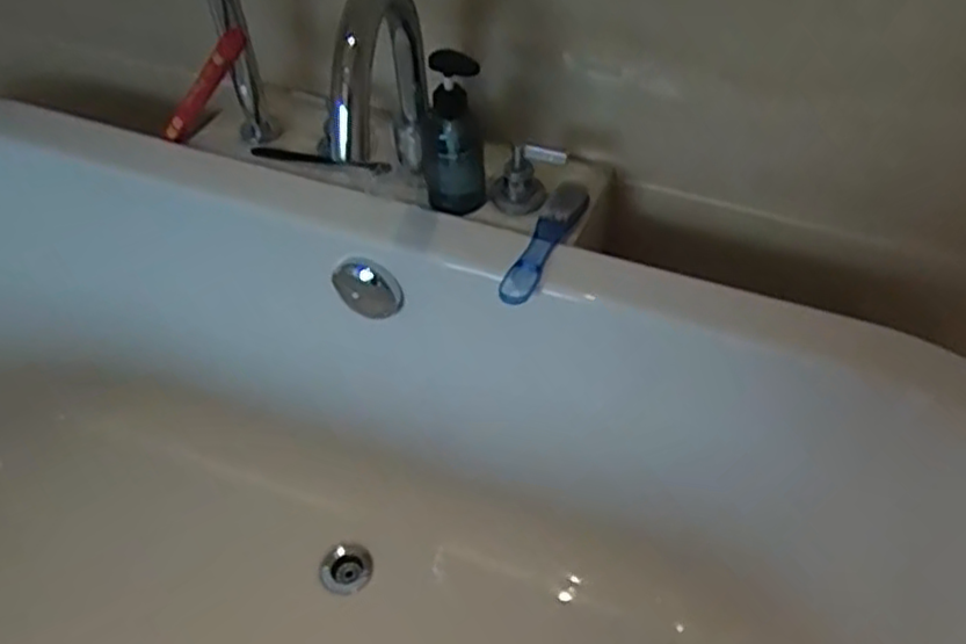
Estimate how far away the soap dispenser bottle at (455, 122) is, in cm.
81.1
